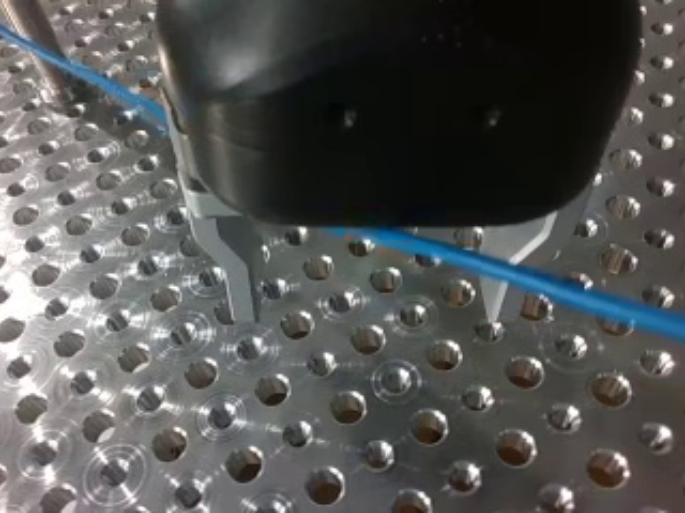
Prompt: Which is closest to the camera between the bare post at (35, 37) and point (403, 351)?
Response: Point (403, 351)

